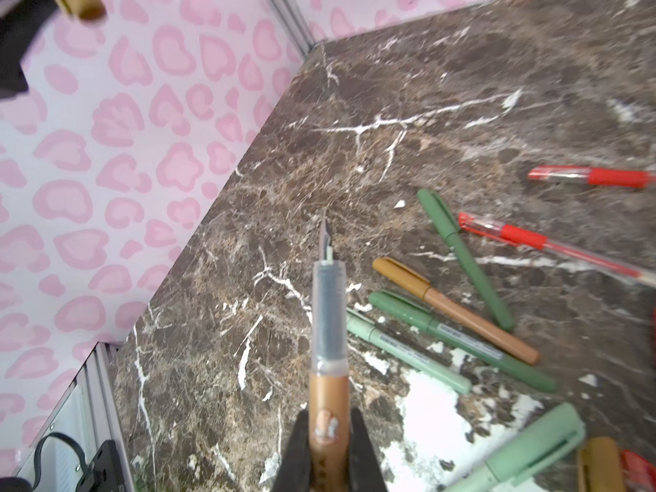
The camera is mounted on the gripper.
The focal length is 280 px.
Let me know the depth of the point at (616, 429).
Close to 153 mm.
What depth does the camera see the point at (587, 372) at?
Estimated at 168 mm.
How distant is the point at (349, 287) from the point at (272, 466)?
It comes to 167 mm.
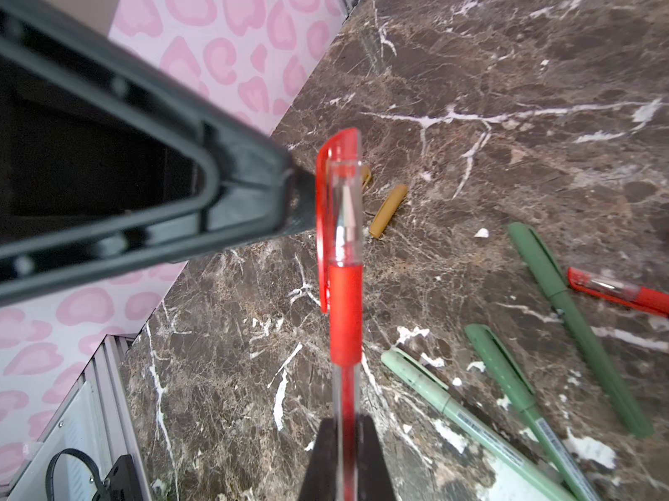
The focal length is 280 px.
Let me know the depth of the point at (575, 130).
Close to 229 mm.
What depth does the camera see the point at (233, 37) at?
Estimated at 456 mm.
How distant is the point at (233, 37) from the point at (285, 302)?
It comes to 412 mm.
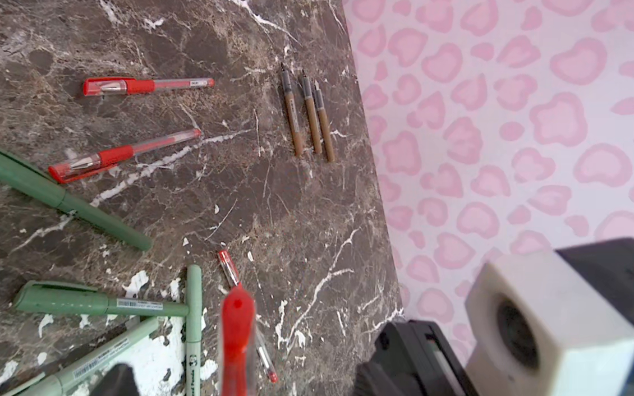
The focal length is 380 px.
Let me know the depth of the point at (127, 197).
Close to 274 mm.
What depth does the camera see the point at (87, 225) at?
Estimated at 243 mm.
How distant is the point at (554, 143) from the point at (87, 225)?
It comes to 776 mm.
